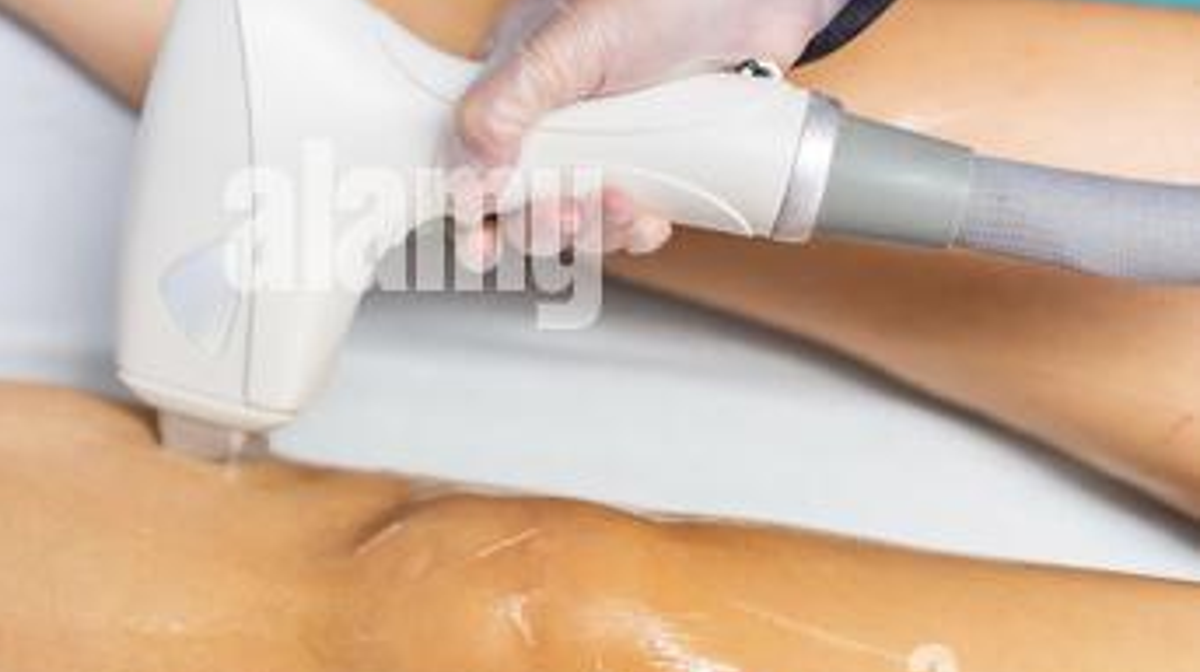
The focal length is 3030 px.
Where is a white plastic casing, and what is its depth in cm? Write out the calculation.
Pixel: (358, 110)
Edge pixels: (127, 222), (806, 96)
Size in the image = sqrt((806 - 127)^2 + (222 - 96)^2) = 691 px
True size ≈ 24.3 cm
Distance from the camera = focal length * true size / size in the image = 3030 * 24.3 / 691 = 106.6 cm
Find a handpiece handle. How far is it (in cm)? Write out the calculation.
Pixel: (645, 141)
Edge pixels: (383, 50), (792, 169)
Size in the image = sqrt((792 - 383)^2 + (169 - 50)^2) = 426 px
True size ≈ 14.6 cm
Distance from the camera = focal length * true size / size in the image = 3030 * 14.6 / 426 = 103.8 cm
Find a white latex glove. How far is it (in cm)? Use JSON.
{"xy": [652, 40], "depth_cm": 106.9}
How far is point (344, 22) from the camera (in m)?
1.070
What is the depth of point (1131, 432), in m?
1.161
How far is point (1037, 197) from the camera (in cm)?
101.5
